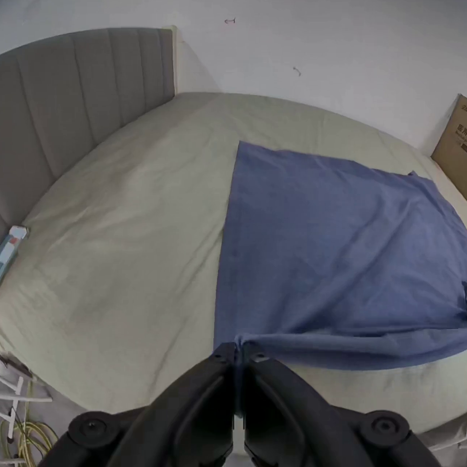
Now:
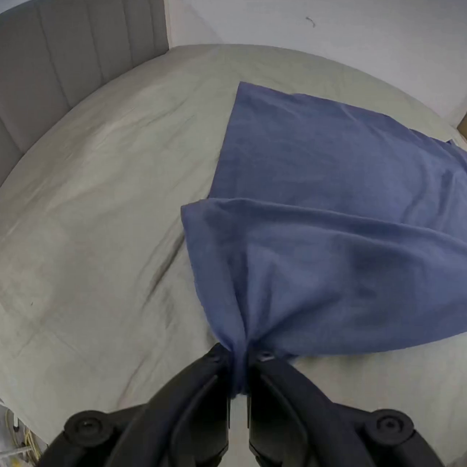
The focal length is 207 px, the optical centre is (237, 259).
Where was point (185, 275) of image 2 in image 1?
[211, 272]
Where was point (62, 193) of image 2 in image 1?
[110, 217]
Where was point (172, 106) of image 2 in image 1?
[189, 158]
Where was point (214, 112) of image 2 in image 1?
[221, 166]
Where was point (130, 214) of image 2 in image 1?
[171, 236]
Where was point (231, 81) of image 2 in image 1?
[232, 137]
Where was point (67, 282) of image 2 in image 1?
[124, 277]
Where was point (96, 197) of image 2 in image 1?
[142, 223]
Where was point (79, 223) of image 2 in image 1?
[130, 240]
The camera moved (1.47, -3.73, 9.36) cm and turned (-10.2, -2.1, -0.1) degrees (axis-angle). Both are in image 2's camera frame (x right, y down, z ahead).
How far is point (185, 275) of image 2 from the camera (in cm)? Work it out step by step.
Match in image 1: (211, 272)
Lens distortion: small
Without the rotation = (211, 272) rotated by (10.2, 2.1, 0.1) degrees = (219, 235)
Disparity in y = 235 - 275 = -40 px
Pixels from centre = 235 - 259 = -24 px
Depth = (focal length × move down - pixels from centre × move ahead) / disparity = (207 × (-3.73) - (-24) × 9.36) / (-40) = (-772.11 - (-224.64)) / (-40) = -547.47 / (-40) = 13.7 cm
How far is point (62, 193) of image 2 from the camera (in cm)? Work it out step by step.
Match in image 1: (110, 217)
Lens distortion: too large to triangulate
Estimated depth ≈ 17.1 cm
